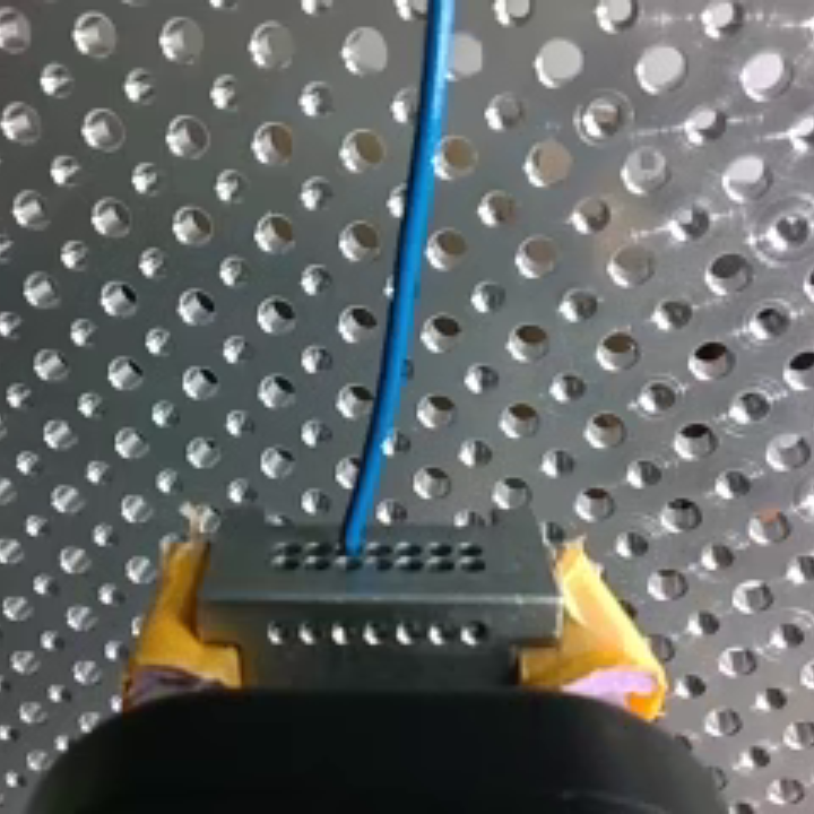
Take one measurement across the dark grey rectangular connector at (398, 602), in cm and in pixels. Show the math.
True span ≈ 4.0 cm
Endpoints: (202, 598), (558, 607)
Apparent span = √((558 − 202)² + (607 − 598)²) = 356 px
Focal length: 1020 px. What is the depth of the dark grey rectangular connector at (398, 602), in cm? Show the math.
Distance = focal length × true span ÷ apparent span = 1020 × 4.0 ÷ 356 = 11.5 cm
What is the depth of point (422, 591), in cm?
11.6
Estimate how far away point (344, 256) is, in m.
0.235
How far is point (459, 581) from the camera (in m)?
0.118
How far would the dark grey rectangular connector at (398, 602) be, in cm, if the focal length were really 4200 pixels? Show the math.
Distance = focal length × true span ÷ apparent span = 4200 × 4.0 ÷ 356 = 47.2 cm
